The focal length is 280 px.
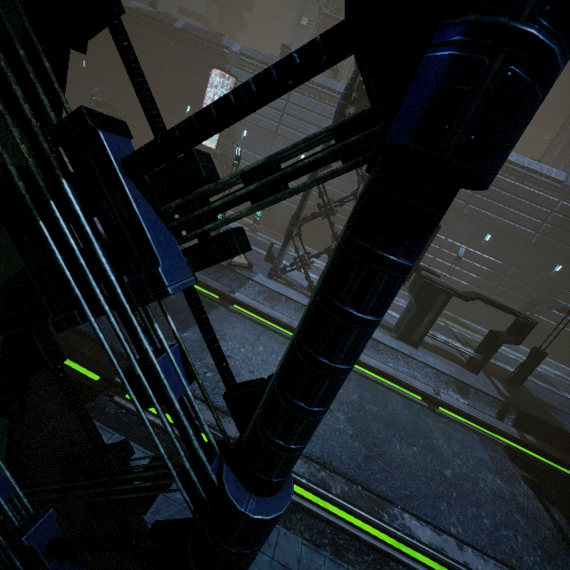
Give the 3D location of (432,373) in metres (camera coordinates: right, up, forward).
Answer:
(7.08, -4.26, 13.70)

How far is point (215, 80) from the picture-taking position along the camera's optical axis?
26.2 metres

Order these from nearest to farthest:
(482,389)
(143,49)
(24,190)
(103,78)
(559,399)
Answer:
(24,190) < (482,389) < (559,399) < (143,49) < (103,78)

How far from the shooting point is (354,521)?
6.35 m

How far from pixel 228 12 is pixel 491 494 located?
5973cm

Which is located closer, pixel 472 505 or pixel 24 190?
pixel 24 190

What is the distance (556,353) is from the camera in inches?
1020

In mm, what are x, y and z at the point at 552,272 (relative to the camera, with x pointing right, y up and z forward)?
(22846, 1102, 24328)

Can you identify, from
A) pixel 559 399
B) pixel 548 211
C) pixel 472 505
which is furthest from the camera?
pixel 548 211

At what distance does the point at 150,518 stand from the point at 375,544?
4.84 metres

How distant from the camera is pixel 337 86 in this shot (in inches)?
974

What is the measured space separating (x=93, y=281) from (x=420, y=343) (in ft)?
52.5

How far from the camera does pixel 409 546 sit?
596 centimetres

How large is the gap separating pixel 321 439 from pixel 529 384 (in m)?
16.3

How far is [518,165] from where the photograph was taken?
23234 millimetres

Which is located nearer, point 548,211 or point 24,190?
point 24,190

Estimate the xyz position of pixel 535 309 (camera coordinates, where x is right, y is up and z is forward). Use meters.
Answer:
(21.10, -2.06, 23.98)

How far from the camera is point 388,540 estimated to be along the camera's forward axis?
20.6ft

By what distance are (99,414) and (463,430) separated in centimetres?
1315

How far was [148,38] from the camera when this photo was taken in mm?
26594

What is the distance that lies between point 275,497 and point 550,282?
32.8 meters

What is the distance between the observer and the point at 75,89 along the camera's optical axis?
29484 millimetres
